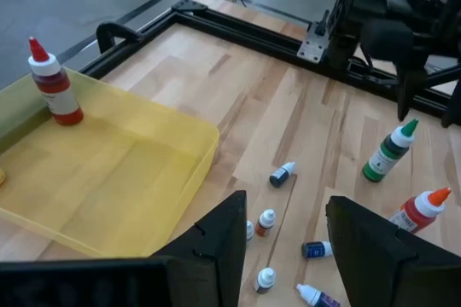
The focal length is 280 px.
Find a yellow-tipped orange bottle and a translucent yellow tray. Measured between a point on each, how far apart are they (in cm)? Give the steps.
Yellow-tipped orange bottle: at (415, 216), depth ≈ 31.2 cm
Translucent yellow tray: at (106, 174), depth ≈ 35.2 cm
Offset across the image ≈ 37.7 cm
Depth offset = 35.2 − 31.2 = 4.0 cm
Distance = √(offset across the image² + depth offset²) = √(37.7² + 4.0²) = 37.9 cm
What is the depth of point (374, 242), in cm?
7.0
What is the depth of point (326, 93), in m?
0.553
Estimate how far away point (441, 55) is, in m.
0.273
